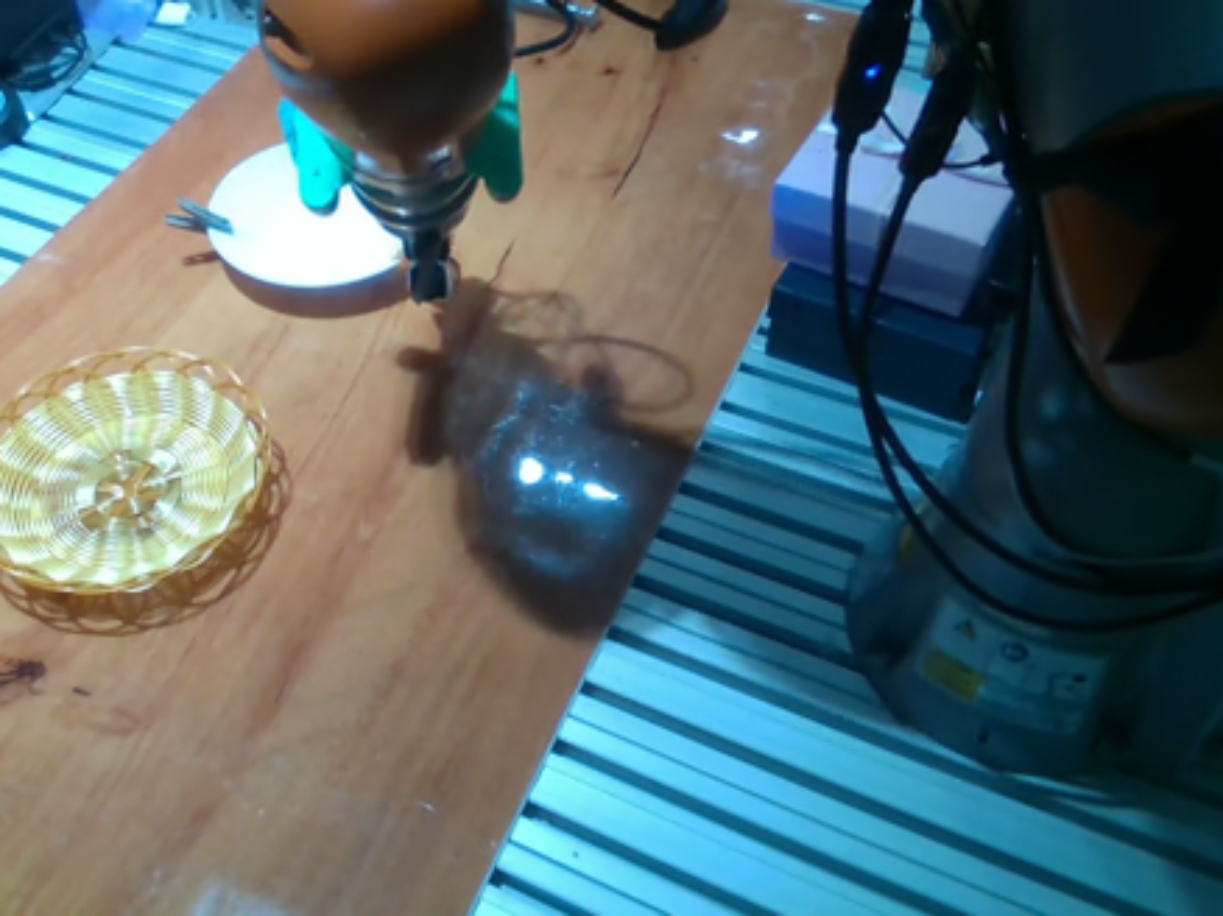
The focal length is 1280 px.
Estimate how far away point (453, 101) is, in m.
0.623
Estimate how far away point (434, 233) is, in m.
0.879
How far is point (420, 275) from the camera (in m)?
0.924
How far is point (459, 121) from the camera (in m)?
0.648
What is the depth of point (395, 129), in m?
0.626
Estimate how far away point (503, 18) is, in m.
0.609
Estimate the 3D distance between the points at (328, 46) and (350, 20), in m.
0.016
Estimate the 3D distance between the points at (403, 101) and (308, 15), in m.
0.058
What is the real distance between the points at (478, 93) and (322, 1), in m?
0.090
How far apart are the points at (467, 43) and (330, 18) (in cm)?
6.4
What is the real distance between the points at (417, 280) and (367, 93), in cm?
32.1
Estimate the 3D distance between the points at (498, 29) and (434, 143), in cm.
7.8
